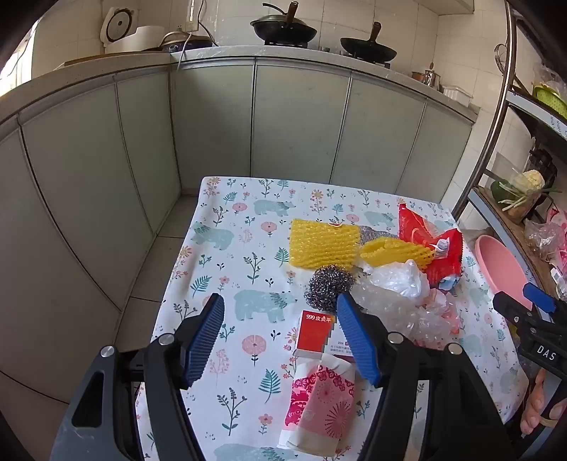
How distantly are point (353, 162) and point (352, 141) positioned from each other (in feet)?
0.374

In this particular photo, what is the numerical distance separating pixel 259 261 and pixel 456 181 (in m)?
1.306

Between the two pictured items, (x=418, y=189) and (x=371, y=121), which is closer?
(x=371, y=121)

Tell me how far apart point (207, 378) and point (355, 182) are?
3.566 ft

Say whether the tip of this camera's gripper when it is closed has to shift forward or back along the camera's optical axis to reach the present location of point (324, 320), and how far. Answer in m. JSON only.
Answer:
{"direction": "forward", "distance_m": 0.058}

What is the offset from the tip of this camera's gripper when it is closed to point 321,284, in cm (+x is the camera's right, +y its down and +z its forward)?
(3.6, 0.3, 5.8)

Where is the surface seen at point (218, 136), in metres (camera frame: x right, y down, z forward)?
(-0.285, -0.471, 0.874)

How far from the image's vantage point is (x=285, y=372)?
171 millimetres

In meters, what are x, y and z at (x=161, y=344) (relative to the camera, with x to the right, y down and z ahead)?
(-0.046, 0.039, 0.067)

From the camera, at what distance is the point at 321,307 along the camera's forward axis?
19.5cm

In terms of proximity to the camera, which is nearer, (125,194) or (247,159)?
(125,194)

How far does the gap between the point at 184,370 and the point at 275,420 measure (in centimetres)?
13.1

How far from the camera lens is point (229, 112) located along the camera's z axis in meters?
0.795

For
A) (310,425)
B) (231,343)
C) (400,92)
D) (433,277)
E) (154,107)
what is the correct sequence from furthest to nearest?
(400,92), (154,107), (433,277), (231,343), (310,425)

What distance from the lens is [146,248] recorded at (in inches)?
30.19

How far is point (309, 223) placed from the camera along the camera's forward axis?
0.784ft

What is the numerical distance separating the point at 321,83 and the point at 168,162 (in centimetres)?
75.5

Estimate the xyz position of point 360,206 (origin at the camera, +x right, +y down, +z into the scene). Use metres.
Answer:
(0.137, -0.061, 0.363)

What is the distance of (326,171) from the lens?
39.95 inches

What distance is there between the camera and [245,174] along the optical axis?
1022 millimetres

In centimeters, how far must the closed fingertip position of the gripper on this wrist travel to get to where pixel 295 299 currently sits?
10.3

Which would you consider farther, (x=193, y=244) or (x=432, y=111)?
(x=432, y=111)

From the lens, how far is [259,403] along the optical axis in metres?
0.148

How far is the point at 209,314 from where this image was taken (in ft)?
0.301

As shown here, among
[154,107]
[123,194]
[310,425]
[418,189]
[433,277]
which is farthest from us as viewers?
[418,189]

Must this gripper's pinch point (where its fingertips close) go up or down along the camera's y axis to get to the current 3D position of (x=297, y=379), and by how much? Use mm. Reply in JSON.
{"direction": "down", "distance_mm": 81}

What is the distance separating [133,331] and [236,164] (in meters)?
0.838
